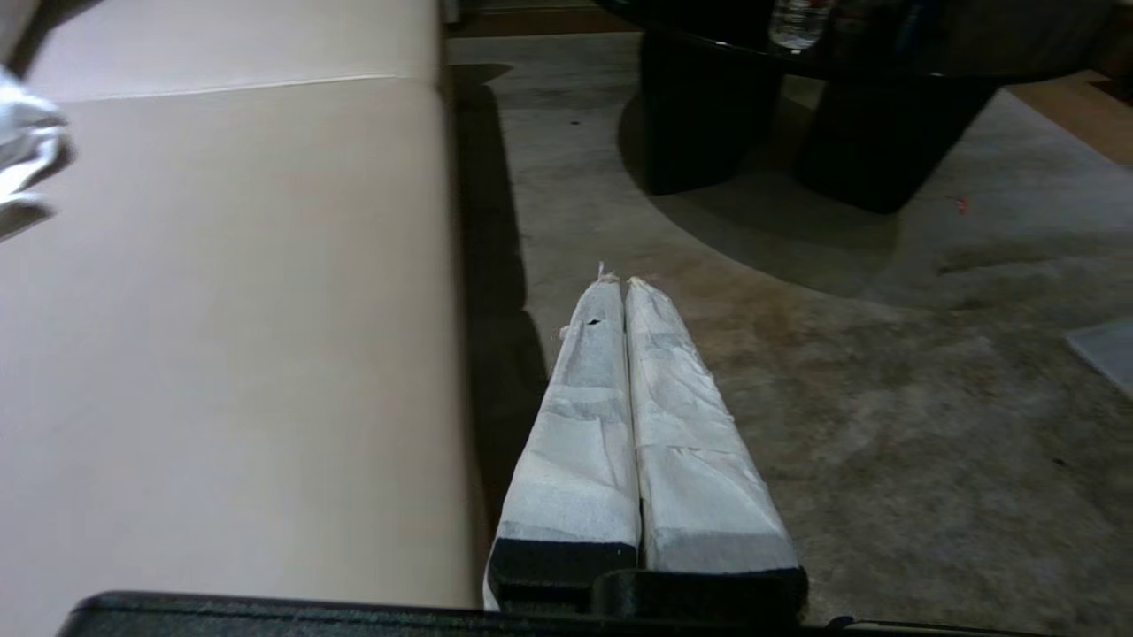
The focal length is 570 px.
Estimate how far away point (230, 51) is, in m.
0.743
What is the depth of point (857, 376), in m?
0.951
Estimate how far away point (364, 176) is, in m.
0.543
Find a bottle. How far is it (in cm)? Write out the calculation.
Pixel: (792, 25)
Edge pixels: (770, 25), (825, 25)
Apparent size = 825 − 770 = 55 px
Physical size ≈ 7.0 cm
Depth = focal length × physical size / apparent size = 570 × 7.0 / 55 = 72.5 cm
